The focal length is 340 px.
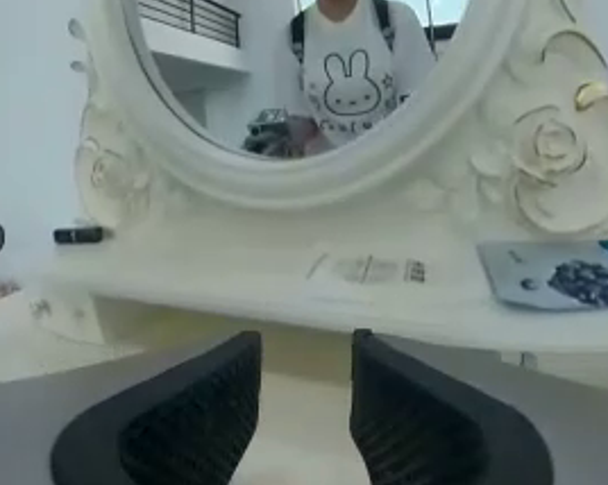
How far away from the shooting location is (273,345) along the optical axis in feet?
1.169

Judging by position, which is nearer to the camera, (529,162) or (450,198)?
(529,162)

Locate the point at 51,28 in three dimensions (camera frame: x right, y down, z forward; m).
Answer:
(-0.401, -0.311, 0.390)

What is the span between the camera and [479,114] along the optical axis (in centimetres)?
25.3

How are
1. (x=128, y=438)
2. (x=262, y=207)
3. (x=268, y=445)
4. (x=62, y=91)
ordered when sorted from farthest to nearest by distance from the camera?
1. (x=62, y=91)
2. (x=262, y=207)
3. (x=268, y=445)
4. (x=128, y=438)

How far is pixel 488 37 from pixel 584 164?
0.431 ft

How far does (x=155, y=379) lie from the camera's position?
0.261 ft

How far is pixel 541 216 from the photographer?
264 millimetres

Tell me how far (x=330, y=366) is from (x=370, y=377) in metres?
0.235

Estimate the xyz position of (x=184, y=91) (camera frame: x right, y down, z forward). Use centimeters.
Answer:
(-14.7, -17.8, 37.4)

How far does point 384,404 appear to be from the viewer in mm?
90

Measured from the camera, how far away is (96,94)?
38.1cm

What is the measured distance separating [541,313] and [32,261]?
534mm

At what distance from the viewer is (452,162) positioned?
10.95 inches

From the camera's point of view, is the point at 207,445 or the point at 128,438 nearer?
the point at 128,438

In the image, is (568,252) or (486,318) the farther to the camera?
(568,252)

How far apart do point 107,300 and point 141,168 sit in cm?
16.2

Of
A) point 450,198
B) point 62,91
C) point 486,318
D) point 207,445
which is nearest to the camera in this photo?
point 207,445

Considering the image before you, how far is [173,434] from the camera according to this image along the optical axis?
7.4 cm

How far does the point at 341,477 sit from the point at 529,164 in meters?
0.264

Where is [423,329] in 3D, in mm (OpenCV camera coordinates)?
(73, 56, 211)

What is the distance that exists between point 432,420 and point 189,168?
34.1 cm

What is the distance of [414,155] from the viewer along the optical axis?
0.276 m
